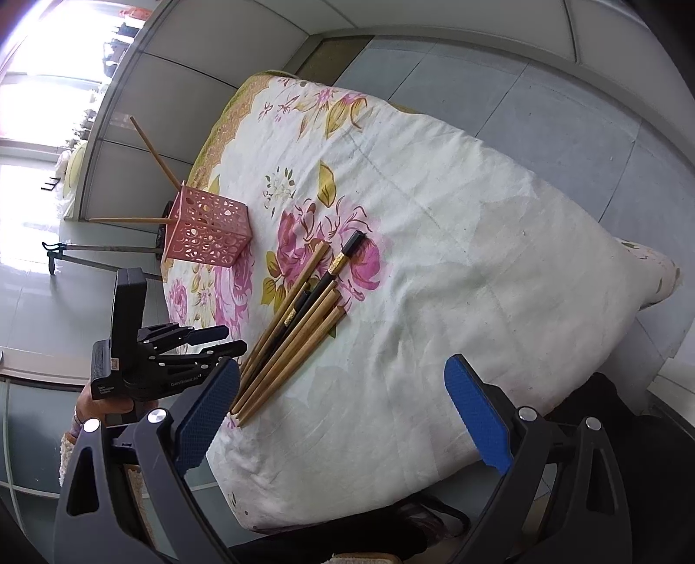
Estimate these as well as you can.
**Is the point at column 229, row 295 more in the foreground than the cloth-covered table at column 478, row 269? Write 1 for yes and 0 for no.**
0

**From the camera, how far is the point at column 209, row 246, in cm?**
30.7cm

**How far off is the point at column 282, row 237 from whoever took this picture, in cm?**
27.8cm

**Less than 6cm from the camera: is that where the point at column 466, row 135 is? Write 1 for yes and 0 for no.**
0

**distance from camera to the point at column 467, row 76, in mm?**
446mm

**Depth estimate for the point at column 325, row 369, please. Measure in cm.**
21.5cm

